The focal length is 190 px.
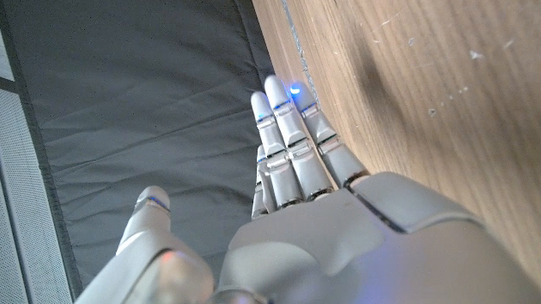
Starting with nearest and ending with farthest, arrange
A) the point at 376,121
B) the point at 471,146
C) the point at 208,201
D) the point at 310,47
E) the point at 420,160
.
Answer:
the point at 471,146
the point at 420,160
the point at 376,121
the point at 310,47
the point at 208,201

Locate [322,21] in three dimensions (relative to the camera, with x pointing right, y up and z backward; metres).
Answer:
(0.061, 0.142, -0.230)

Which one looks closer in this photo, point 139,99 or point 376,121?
point 376,121

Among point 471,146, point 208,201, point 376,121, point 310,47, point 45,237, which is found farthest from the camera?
point 45,237

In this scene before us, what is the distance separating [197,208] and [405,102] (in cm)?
61.4

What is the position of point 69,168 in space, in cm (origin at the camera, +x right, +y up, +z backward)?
(-67.7, -5.2, -63.3)

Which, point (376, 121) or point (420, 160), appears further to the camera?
point (376, 121)

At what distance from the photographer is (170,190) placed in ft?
2.037

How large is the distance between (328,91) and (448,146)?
0.169 m

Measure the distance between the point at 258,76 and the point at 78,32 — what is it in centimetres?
62.8

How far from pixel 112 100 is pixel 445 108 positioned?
83.1 centimetres

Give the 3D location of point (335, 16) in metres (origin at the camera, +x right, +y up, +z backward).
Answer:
(0.067, 0.129, -0.202)

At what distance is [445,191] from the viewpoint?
13.3 cm

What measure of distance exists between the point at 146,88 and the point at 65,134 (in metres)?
0.313

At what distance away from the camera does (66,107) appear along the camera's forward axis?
2.096 feet

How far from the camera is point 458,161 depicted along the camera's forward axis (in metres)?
0.118

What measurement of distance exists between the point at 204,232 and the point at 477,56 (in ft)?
2.193

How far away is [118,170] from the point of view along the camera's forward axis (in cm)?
62.8

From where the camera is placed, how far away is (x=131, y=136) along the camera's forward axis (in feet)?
2.063

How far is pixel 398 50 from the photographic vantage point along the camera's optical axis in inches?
5.46

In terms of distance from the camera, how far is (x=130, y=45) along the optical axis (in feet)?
2.095

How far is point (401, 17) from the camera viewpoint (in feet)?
0.424

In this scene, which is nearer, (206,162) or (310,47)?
(310,47)
